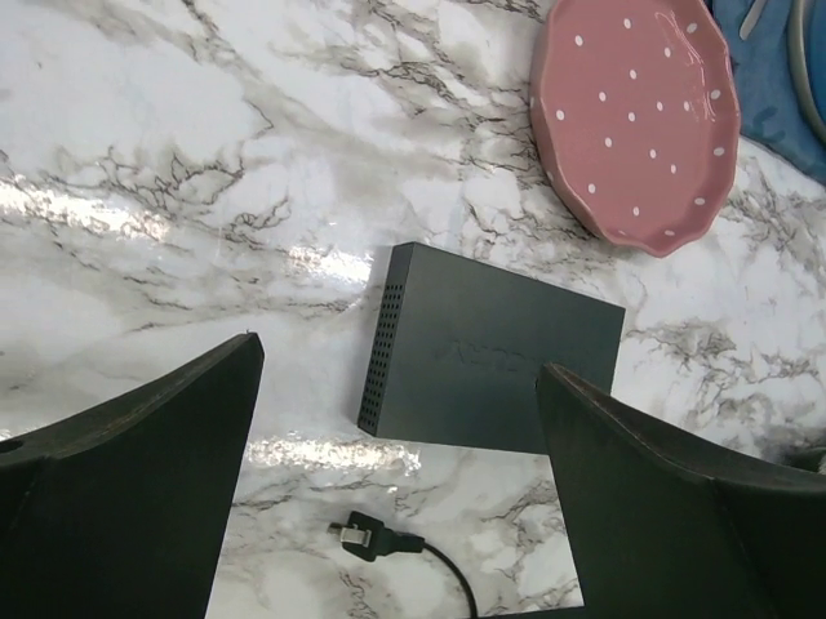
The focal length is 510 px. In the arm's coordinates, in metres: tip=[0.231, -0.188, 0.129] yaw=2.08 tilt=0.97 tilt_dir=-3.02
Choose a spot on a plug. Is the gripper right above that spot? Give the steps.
Plug: pixel (368, 531)
Going straight down, the gripper lands at: (293, 352)
Gap right in the image ≈ 0.032 m
Gap up in the image ≈ -0.091 m
Image right, in the arm's axes = (cos(yaw), sin(yaw)) = (cos(2.08), sin(2.08)) = (-0.487, 0.873)
Image up, in the arm's axes = (-sin(yaw), cos(yaw)) = (-0.873, -0.487)
Move = gap right × image right + gap up × image up = 0.032 × (-0.487, 0.873) + (-0.091) × (-0.873, -0.487) = (0.064, 0.072) m
New position = tip + move = (0.231, -0.188) + (0.064, 0.072) = (0.295, -0.116) m
Length of the move = √(0.064² + 0.072²) = 0.096 m
Lined up (within 0.02 m)? 0.096 ≥ 0.02, so no
